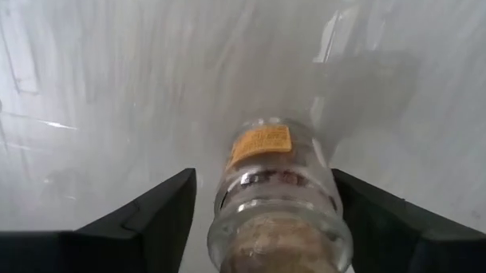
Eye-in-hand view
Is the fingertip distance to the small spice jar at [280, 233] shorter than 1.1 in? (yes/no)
No.

